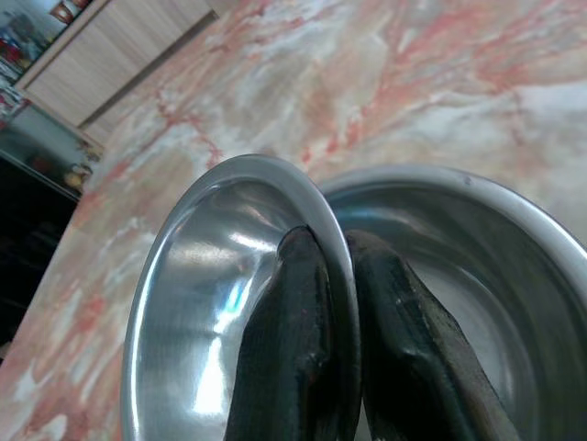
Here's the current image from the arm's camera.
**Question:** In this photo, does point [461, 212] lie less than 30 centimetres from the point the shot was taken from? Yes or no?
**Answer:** yes

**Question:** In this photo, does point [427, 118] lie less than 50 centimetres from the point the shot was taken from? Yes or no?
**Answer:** yes

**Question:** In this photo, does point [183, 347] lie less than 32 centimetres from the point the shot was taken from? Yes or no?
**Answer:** yes

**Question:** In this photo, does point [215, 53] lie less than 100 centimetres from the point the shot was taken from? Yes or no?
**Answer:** yes

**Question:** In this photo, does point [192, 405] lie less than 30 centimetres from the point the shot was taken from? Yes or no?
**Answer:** yes

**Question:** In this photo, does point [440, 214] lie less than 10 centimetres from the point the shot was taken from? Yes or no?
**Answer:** no

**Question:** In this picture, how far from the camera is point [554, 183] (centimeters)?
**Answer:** 17.2

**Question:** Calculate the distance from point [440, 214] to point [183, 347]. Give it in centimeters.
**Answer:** 11.8

